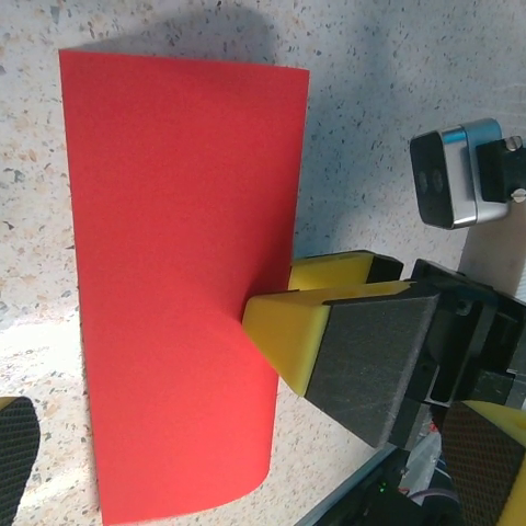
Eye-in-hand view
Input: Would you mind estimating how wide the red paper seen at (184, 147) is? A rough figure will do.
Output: 9 cm
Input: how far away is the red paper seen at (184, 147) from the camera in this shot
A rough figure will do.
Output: 15 cm
